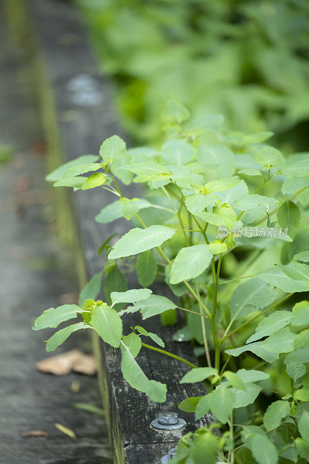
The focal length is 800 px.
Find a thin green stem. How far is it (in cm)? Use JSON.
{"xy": [255, 317], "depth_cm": 96.5}
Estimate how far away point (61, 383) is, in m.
1.30
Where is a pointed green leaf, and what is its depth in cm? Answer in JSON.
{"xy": [140, 240], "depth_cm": 88.0}
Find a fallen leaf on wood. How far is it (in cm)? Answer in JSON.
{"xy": [68, 363], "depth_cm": 134.5}
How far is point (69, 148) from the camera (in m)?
1.70
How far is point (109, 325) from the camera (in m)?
0.83
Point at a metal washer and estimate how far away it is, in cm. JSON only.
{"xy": [168, 427], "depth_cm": 91.1}
